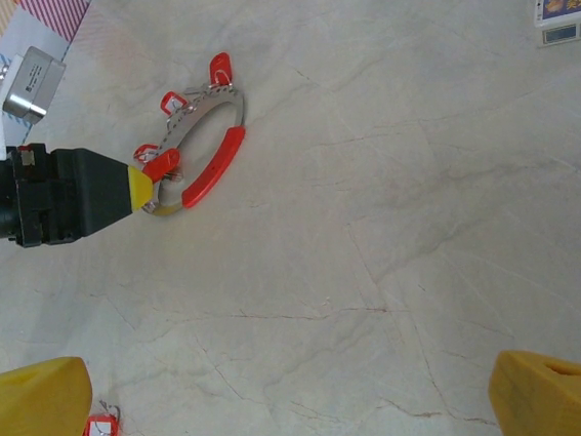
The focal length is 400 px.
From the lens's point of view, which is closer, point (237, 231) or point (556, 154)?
point (556, 154)

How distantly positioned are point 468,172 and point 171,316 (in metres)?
0.230

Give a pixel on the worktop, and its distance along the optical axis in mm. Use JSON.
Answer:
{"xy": [389, 235], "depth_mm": 234}

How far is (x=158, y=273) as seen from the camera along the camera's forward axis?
0.332 meters

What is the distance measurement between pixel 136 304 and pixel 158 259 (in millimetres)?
41

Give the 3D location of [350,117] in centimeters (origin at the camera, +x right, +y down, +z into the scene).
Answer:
(4.2, -6.9, 28.0)

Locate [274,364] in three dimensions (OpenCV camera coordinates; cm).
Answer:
(-1.0, 8.9, 24.3)

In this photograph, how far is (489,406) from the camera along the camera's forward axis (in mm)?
178

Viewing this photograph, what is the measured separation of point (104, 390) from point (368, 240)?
0.246 meters

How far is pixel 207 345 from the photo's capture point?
0.277 m

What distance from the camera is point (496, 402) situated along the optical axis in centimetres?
9.2

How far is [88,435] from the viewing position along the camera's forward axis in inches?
11.94

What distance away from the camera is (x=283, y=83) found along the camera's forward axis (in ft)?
1.092

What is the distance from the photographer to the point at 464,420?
181mm

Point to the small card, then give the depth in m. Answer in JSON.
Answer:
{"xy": [574, 8], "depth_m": 0.205}

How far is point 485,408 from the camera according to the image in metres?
0.180

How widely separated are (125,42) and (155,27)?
0.062 metres

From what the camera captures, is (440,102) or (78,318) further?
(78,318)

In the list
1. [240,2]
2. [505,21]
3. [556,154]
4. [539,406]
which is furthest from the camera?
[240,2]
